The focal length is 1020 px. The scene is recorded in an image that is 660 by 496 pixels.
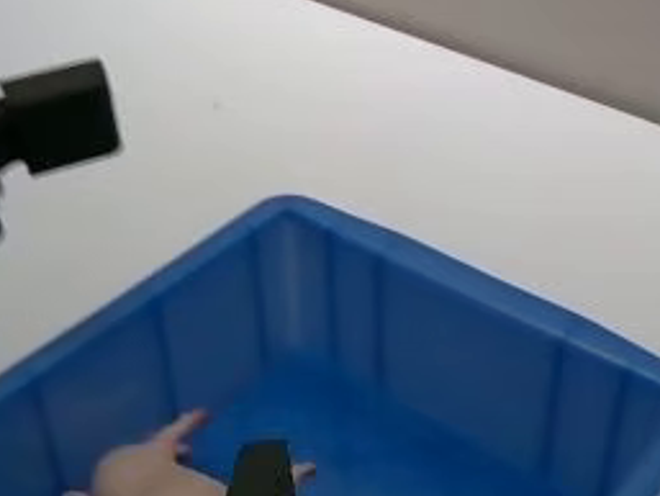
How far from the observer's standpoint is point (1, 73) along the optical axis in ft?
1.992

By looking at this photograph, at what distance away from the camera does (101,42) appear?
632mm

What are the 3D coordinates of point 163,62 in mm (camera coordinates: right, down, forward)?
(-97, -110, 611)

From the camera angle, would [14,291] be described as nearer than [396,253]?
No

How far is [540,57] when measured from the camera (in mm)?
589

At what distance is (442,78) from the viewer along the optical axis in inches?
23.24

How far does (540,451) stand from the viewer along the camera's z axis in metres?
0.352

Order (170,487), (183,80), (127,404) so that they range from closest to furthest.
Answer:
(170,487) → (127,404) → (183,80)

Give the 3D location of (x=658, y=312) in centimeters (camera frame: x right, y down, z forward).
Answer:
(14.5, 2.9, 43.3)

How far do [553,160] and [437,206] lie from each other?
73mm

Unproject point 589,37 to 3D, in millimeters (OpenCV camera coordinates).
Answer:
(148, -121, 561)

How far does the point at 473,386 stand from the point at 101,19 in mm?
405

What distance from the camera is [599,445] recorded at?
331 mm

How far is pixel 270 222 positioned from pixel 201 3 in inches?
13.24

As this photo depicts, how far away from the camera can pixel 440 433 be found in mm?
377

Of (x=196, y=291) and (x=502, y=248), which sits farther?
(x=502, y=248)

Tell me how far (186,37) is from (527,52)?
0.689ft

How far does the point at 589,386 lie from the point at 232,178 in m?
0.252

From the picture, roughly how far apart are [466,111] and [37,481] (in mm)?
321

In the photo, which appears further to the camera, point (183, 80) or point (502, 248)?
point (183, 80)

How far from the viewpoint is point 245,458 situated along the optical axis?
17.4 centimetres

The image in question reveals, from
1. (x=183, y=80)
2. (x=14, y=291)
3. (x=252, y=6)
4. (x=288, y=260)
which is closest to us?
(x=288, y=260)

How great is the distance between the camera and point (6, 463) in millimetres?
318
